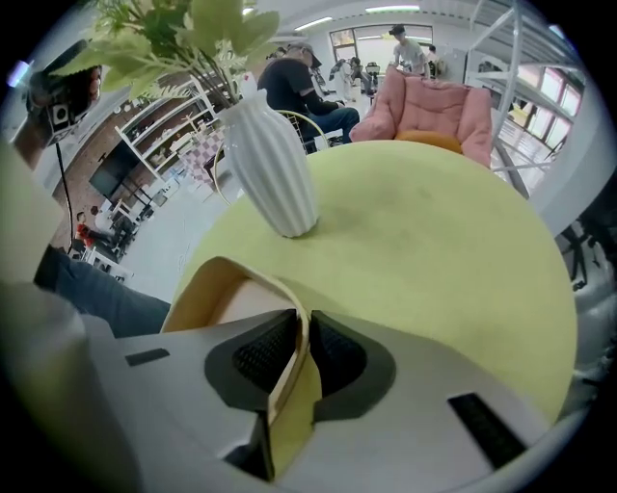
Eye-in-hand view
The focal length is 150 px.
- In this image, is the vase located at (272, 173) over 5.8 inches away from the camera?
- No.
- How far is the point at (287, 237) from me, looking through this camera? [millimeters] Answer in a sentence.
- From the viewpoint of this photo, the point at (287, 237) is 166 millimeters away.
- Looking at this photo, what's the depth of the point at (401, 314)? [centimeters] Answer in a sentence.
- The distance between the lens and the point at (401, 314) is 9.7 centimeters.
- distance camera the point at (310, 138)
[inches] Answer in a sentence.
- Relative to the camera, the point at (310, 138) sits at a depth of 36.5 inches.
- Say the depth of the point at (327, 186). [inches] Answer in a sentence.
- Relative to the camera, the point at (327, 186) sits at a depth of 7.5 inches.
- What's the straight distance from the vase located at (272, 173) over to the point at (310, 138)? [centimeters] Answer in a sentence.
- The vase located at (272, 173) and the point at (310, 138) sit about 109.0 centimeters from each other.
